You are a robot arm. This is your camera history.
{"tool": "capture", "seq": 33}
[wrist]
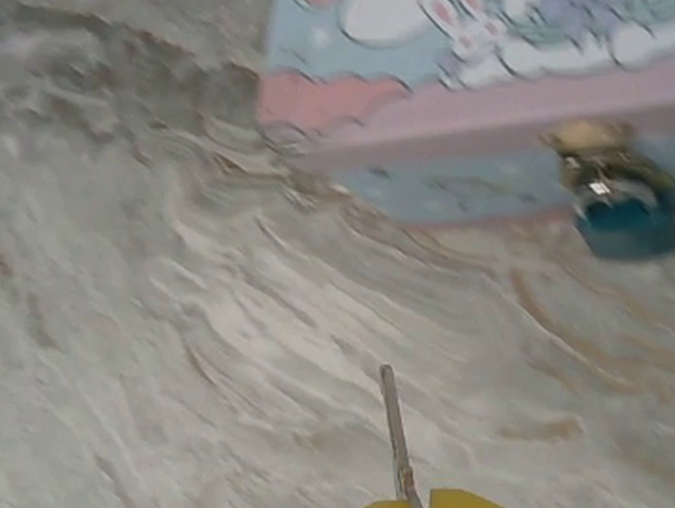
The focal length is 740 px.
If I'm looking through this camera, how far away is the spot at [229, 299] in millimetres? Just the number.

287

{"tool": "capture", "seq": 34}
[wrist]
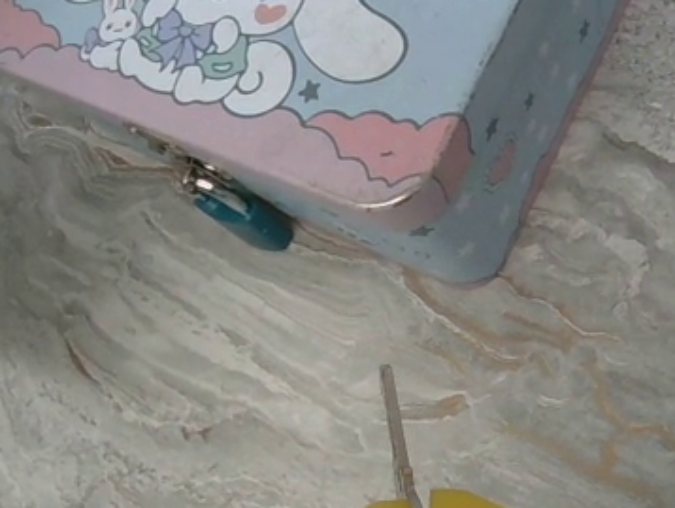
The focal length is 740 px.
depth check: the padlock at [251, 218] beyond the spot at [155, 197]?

Nope

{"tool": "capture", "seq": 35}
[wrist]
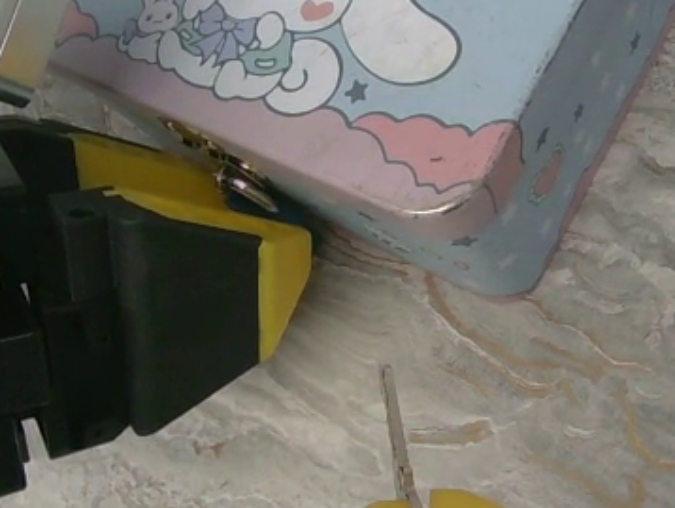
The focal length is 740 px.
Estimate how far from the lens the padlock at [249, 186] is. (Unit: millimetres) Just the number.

204

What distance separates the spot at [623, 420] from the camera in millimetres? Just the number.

189

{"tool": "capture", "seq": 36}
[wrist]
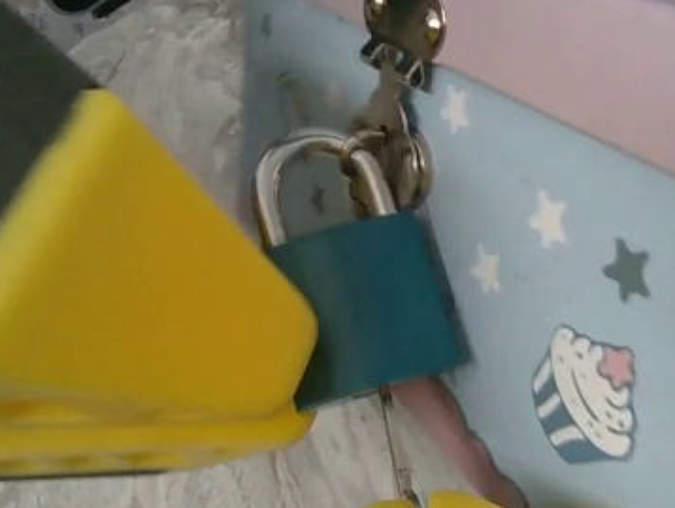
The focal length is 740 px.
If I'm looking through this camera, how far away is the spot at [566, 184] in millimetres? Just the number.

102

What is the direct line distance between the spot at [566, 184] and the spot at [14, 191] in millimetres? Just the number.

70

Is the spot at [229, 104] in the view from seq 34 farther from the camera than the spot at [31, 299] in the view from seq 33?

Nope

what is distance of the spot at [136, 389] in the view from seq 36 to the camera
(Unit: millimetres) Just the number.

79

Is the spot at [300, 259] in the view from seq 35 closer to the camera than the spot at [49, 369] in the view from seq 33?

Yep

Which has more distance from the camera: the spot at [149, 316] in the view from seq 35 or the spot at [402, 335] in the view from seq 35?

spot at [402, 335] in the view from seq 35

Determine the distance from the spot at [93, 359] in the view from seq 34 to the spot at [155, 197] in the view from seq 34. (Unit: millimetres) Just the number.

64

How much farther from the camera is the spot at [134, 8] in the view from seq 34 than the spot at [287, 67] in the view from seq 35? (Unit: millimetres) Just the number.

31

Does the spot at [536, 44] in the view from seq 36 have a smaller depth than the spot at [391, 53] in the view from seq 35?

Yep

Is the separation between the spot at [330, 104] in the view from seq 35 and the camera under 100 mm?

Nope

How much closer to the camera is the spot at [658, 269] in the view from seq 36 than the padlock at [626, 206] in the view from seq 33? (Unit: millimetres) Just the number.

93

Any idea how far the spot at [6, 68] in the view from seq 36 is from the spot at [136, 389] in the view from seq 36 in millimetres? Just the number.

35

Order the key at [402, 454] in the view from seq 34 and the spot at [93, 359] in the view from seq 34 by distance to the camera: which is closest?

key at [402, 454] in the view from seq 34

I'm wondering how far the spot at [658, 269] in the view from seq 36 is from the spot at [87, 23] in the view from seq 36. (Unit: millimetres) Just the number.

671

